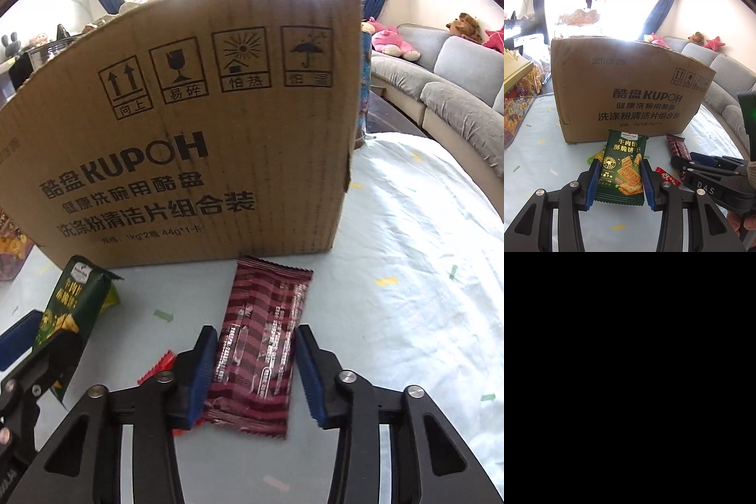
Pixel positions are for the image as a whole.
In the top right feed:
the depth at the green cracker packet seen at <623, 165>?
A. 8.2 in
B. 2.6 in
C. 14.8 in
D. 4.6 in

D.

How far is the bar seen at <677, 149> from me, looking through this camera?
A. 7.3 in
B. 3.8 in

A.

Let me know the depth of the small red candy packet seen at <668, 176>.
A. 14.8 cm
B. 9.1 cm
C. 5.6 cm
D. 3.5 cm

A.

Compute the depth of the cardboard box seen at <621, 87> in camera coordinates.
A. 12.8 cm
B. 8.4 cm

A.

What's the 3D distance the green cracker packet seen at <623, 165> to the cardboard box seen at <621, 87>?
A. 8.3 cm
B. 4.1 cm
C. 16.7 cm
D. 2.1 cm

A.

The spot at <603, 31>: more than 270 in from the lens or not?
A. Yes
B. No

B.

